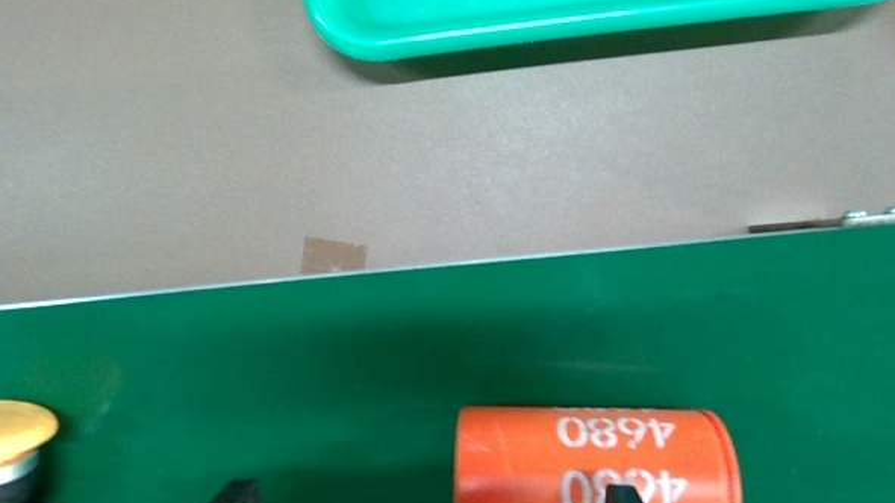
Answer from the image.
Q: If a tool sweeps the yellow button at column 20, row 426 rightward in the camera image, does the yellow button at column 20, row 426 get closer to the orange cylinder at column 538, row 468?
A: yes
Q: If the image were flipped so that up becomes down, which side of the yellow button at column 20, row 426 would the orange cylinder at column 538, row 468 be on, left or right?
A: right
